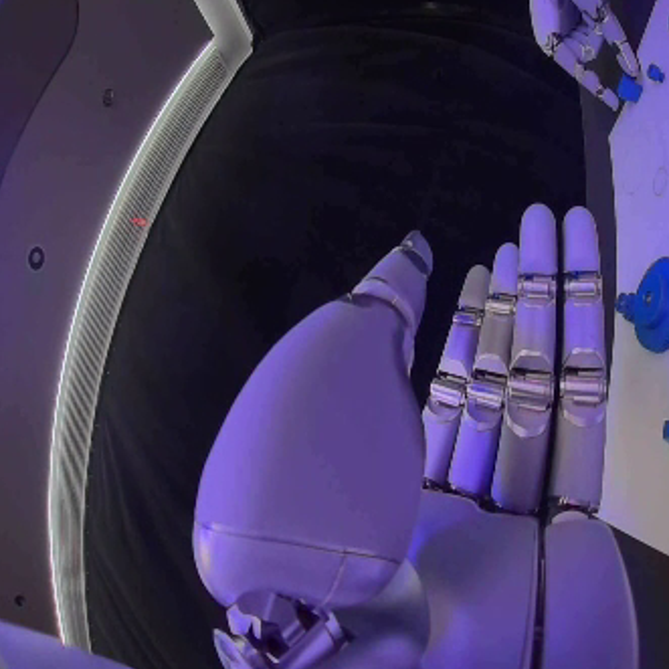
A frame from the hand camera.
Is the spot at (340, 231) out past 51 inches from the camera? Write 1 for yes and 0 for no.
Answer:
0
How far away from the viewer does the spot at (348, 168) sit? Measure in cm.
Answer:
66.1 centimeters.
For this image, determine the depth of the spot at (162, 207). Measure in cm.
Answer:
114.6 centimeters.
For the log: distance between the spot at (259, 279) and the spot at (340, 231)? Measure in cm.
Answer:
23.2 centimeters.
